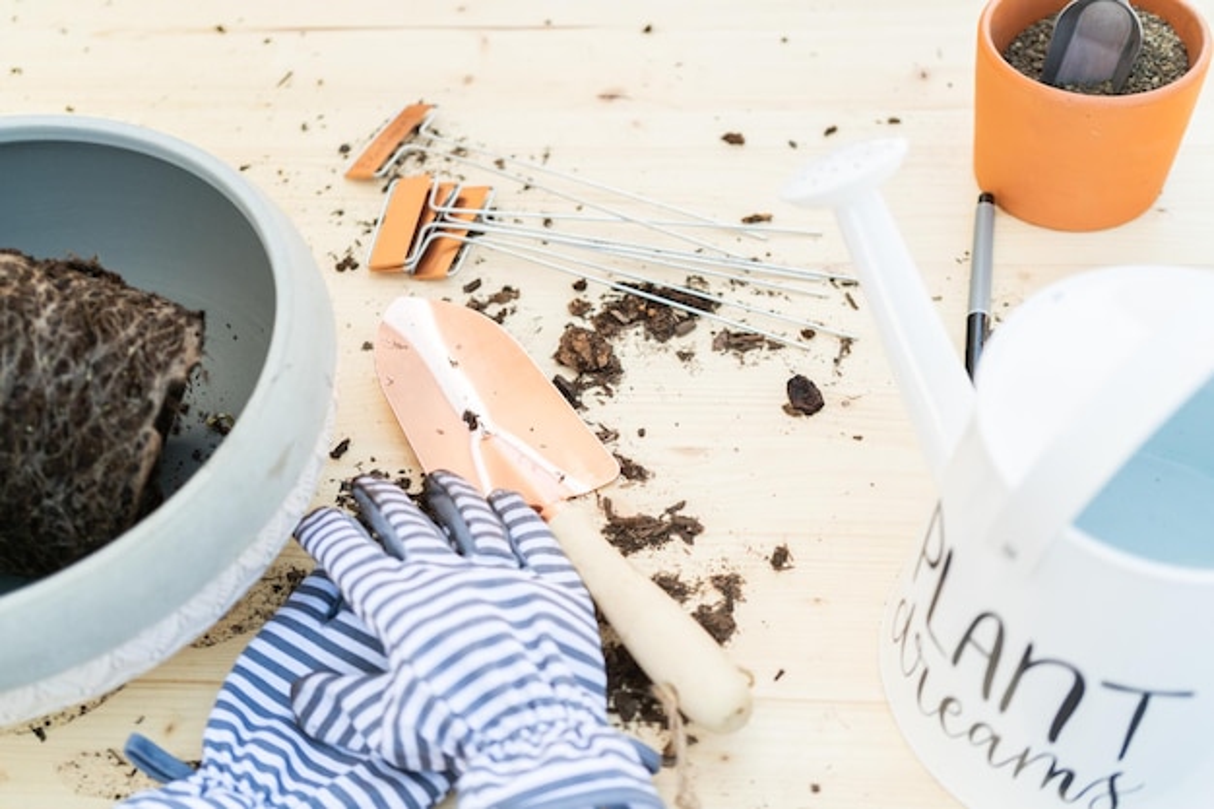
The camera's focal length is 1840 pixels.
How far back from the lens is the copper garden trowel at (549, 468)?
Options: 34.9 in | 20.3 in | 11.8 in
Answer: 34.9 in
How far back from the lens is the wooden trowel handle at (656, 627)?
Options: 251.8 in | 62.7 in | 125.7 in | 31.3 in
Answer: 31.3 in
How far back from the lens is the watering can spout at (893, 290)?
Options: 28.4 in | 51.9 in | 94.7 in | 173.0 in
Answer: 28.4 in
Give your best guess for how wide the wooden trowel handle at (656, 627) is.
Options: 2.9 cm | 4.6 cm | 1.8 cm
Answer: 2.9 cm
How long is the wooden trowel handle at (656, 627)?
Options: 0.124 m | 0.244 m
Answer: 0.124 m
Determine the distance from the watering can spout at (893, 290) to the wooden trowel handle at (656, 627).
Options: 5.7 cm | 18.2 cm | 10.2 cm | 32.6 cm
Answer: 18.2 cm
